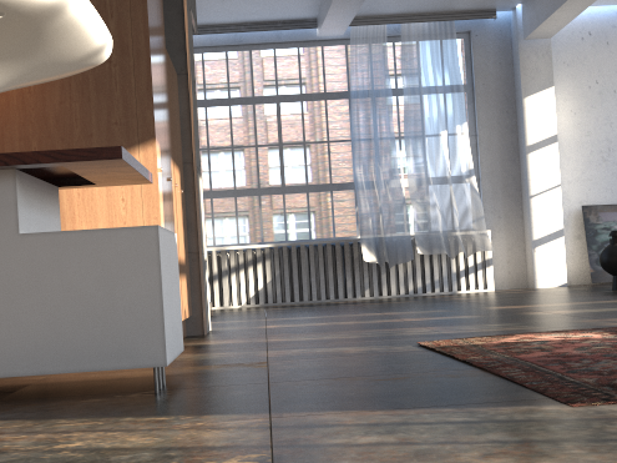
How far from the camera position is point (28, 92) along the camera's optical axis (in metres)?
6.39

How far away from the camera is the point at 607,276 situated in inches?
612

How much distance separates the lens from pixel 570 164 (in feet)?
52.3

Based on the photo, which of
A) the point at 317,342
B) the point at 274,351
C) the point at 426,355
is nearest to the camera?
the point at 426,355

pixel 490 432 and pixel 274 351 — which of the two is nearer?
pixel 490 432

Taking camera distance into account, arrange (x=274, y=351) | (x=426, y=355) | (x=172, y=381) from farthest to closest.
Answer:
(x=274, y=351)
(x=426, y=355)
(x=172, y=381)

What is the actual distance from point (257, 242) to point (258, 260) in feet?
1.35

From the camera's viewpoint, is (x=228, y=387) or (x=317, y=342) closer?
(x=228, y=387)

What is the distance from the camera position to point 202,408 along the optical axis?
373 centimetres

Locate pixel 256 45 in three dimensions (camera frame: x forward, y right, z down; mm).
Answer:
(15810, -751, -2646)

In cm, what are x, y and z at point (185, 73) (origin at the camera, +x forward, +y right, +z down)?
(868, -97, -124)

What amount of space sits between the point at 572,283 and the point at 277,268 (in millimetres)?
4275

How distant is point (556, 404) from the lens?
3.25 m

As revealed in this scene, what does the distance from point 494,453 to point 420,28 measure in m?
13.7

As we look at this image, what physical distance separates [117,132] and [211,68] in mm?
9521

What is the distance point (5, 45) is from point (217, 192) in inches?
543

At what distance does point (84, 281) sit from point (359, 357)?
5.50 feet

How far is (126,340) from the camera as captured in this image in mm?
4280

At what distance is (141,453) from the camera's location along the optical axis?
283cm

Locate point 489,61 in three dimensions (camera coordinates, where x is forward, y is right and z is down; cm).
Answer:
(1595, 260, -244)

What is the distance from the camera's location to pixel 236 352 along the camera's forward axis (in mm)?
6382

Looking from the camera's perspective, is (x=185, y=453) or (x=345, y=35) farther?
(x=345, y=35)

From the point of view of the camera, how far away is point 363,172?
615 inches
